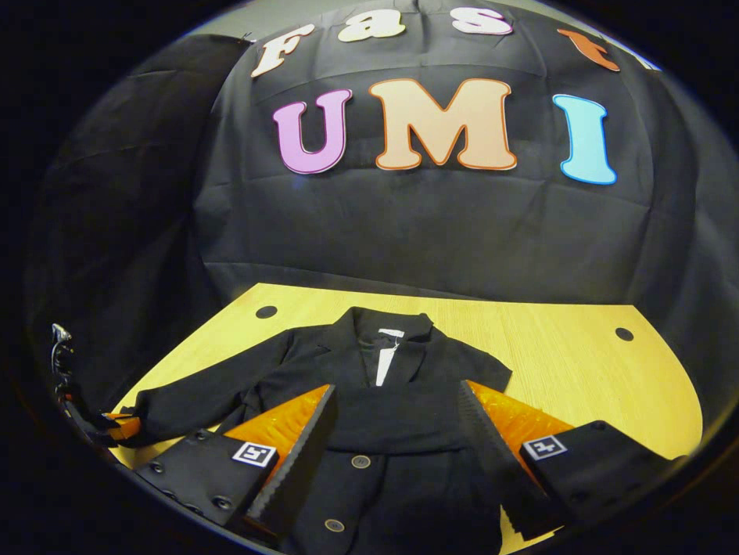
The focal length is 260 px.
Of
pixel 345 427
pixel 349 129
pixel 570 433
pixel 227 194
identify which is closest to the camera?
pixel 570 433

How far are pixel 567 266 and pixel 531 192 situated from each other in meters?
0.238

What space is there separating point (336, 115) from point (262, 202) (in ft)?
1.386

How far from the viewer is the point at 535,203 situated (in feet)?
1.708

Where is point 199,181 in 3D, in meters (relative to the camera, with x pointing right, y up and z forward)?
(-0.736, 0.485, 0.859)

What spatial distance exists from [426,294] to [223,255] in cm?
84.6

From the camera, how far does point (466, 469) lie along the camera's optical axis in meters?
0.196

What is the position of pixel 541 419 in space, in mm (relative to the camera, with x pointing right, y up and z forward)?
(75, -69, 78)

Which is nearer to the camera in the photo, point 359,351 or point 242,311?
point 359,351

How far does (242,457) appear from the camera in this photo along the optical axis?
0.058 meters

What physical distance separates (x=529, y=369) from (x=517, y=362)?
0.093 ft

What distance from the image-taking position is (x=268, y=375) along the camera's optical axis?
35.3cm

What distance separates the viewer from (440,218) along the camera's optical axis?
0.642 m

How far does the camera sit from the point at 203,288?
3.291ft

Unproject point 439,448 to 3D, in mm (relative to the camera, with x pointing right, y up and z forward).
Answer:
(78, -222, 228)

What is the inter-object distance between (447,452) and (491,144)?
27.61 inches

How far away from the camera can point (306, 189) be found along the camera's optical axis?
0.755 meters

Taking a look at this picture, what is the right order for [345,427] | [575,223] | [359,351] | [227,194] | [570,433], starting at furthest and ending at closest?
[227,194] > [575,223] > [359,351] > [345,427] > [570,433]

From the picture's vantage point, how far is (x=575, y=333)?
1.277ft

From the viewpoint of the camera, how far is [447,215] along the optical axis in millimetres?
632

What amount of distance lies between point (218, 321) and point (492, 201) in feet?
2.453

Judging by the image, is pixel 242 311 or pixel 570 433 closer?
pixel 570 433

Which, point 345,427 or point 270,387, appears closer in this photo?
point 345,427
